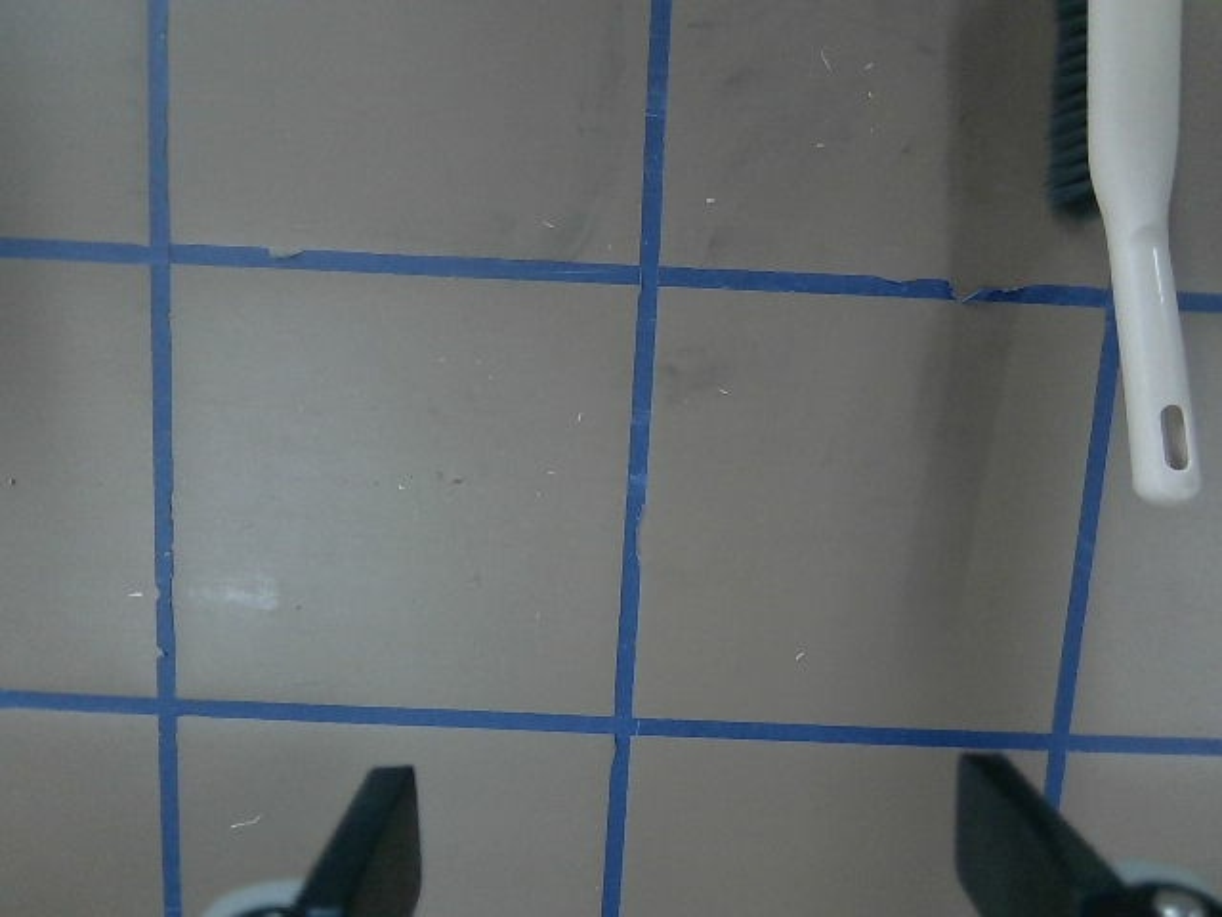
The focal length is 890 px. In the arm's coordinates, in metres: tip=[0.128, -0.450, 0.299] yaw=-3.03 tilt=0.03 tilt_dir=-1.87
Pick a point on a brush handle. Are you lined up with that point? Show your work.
Brush handle: at (1131, 33)
Where the gripper would land: (635, 529)
Gap right in the picture ≈ 0.215 m
Gap up in the picture ≈ 0.219 m
Picture right, in the arm's axes = (cos(yaw), sin(yaw)) = (cos(-3.03), sin(-3.03)) = (-0.994, -0.111)
Picture up, in the arm's axes = (-sin(yaw), cos(yaw)) = (0.111, -0.994)
Move = gap right × picture right + gap up × picture up = 0.215 × (-0.994, -0.111) + 0.219 × (0.111, -0.994) = (-0.189, -0.242) m
Target = tip + move = (0.128, -0.450) + (-0.189, -0.242) = (-0.061, -0.692) m
Distance to move = √((-0.189)² + (-0.242)²) = 0.307 m
Lined up (within 0.02 m)? 0.307 ≥ 0.02, so no
